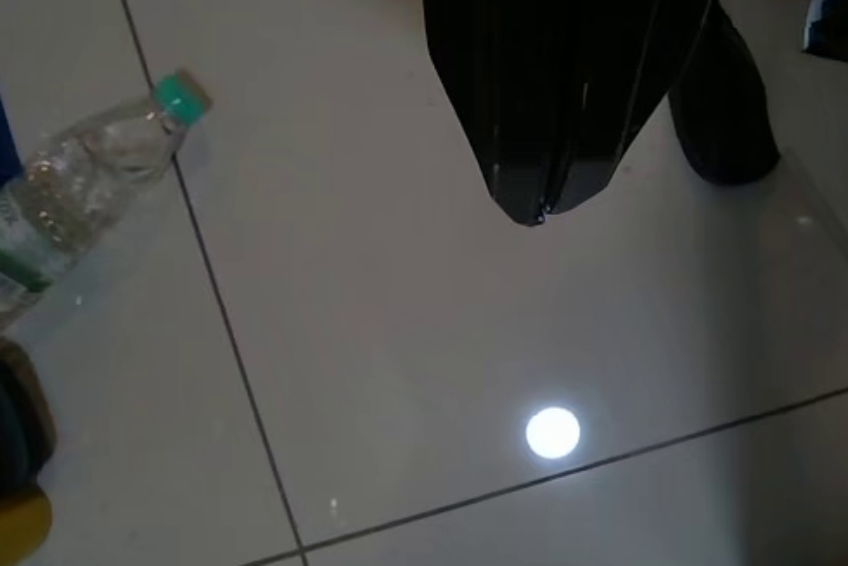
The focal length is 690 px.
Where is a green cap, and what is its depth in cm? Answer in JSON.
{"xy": [180, 96], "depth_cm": 41.2}
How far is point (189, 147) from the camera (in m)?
0.436
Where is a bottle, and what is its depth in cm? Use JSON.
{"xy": [23, 241], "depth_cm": 38.8}
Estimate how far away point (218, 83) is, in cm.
43.3
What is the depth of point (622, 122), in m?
0.075
